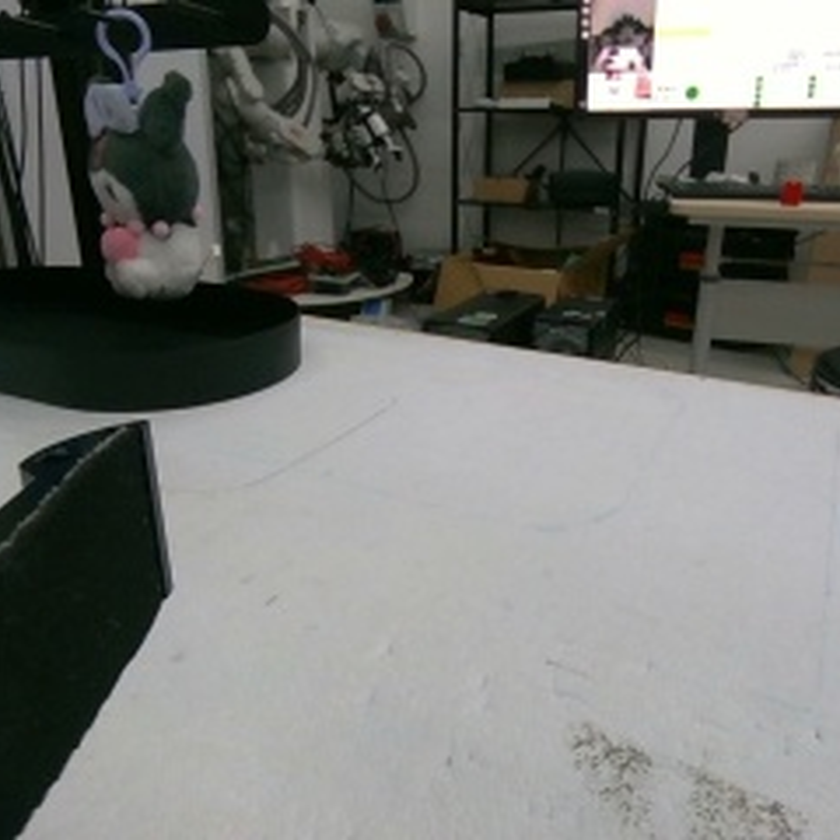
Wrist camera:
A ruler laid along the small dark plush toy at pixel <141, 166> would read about 0.099 metres.
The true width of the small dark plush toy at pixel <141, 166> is 0.055 metres.
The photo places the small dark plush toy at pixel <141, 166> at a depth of 0.417 metres.
